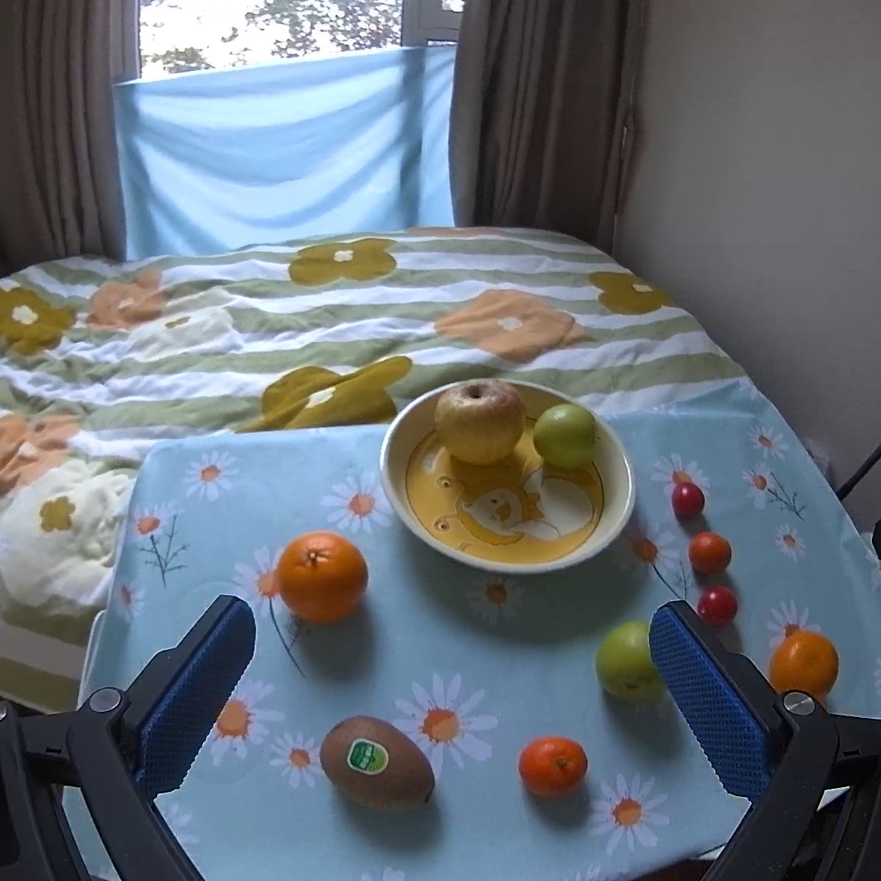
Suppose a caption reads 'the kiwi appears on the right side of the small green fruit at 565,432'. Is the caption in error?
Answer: yes
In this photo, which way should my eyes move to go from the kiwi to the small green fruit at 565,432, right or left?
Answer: right
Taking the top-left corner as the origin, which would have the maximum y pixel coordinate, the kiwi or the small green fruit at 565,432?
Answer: the kiwi
